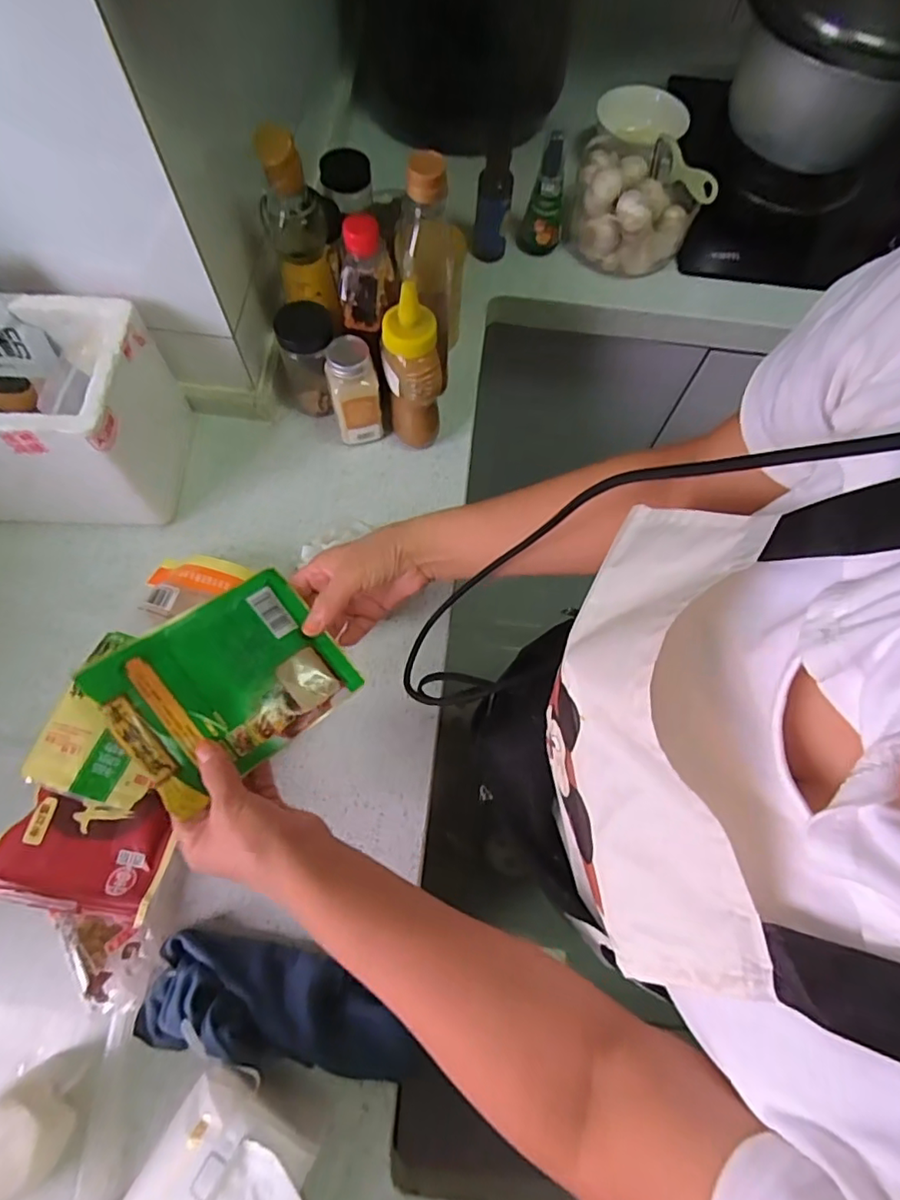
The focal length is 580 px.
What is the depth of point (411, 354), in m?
0.561
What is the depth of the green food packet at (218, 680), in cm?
41.7
